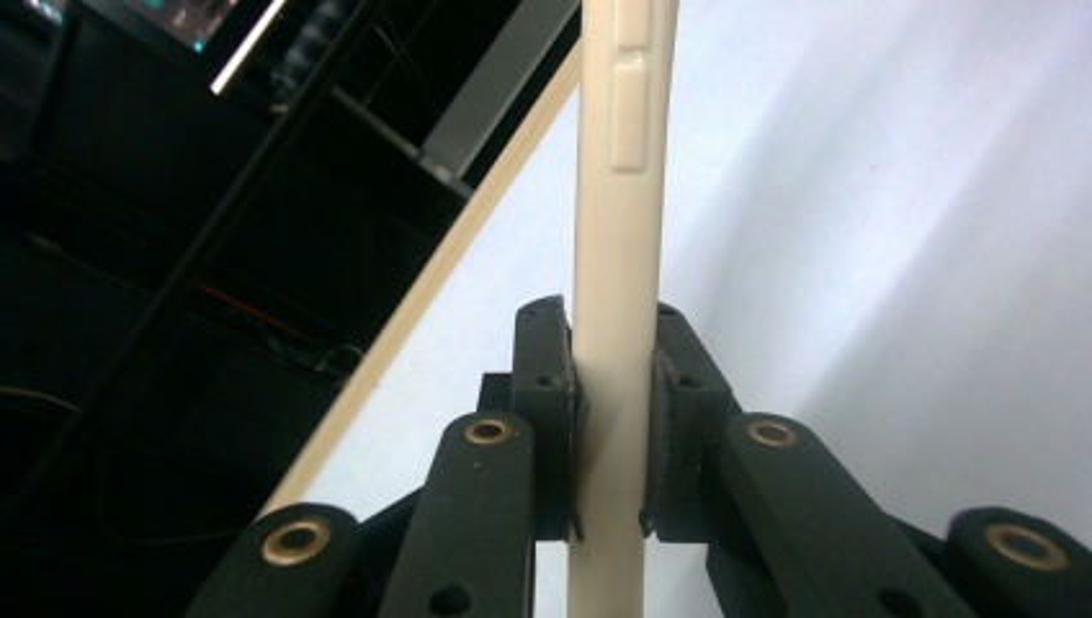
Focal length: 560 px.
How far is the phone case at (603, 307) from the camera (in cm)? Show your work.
Actual size ≈ 1.3 cm
Endpoints: (573, 306), (655, 310)
Size in the image = √((655 - 573)² + (310 - 306)²) = 82 px
Depth = focal length × actual size / size in the image = 560 × 1.3 / 82 = 8.9 cm
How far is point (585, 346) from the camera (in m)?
0.087
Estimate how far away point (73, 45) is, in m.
1.025
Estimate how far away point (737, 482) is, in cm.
6.7
